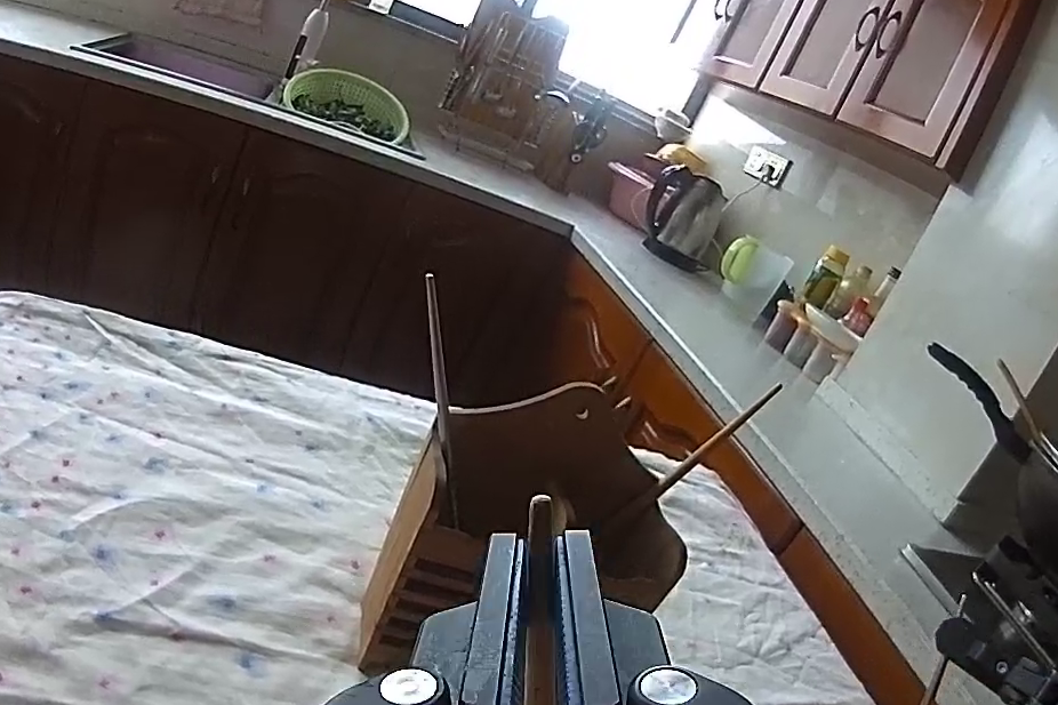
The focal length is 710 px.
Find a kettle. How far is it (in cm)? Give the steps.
Position in the image: (682, 201)
Edge pixels: (648, 204), (716, 228)
Size in the image = √((716 - 648)² + (228 - 204)²) = 72 px
Physical size ≈ 17.6 cm
Depth = focal length · physical size / size in the image = 710 · 17.6 / 72 = 173.6 cm
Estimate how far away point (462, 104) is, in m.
1.690
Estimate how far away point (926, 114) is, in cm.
103.7
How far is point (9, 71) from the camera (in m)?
1.004
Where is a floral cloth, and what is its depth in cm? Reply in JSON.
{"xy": [118, 531], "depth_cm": 36.3}
